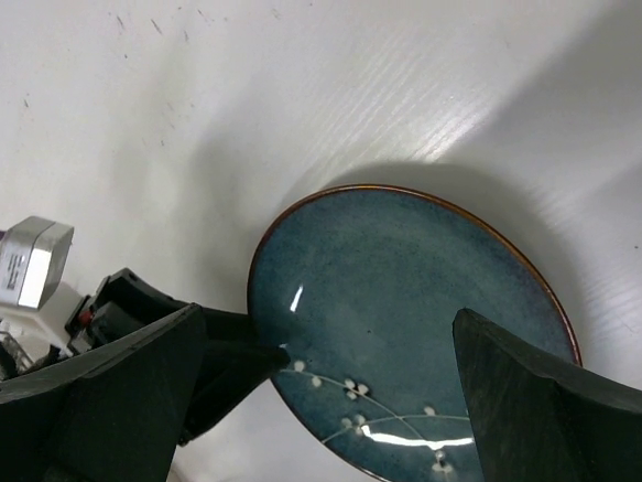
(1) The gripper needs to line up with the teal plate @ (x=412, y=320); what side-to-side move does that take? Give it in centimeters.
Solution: 4.6cm right or so.
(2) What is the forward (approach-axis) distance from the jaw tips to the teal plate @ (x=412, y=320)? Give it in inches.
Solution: Still 2.4in.
